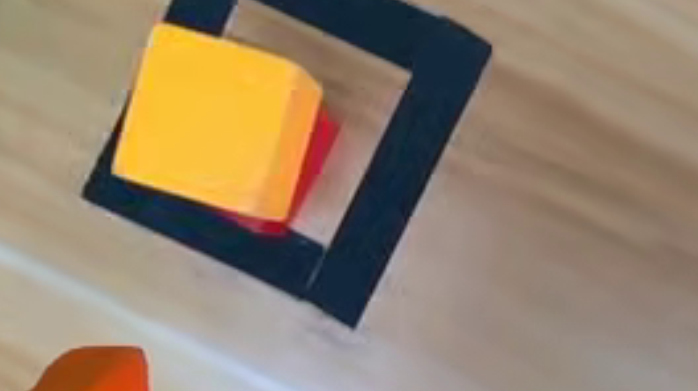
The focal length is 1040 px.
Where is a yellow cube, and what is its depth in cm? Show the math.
Position in the image: (223, 109)
Edge pixels: (195, 198), (243, 47)
Size in the image = √((243 − 195)² + (198 − 47)²) = 158 px
True size ≈ 3.9 cm
Distance = focal length × true size / size in the image = 1040 × 3.9 / 158 = 25.7 cm
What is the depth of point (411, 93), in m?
0.33
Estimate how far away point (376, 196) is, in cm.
33.8
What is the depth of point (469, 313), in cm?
33.8
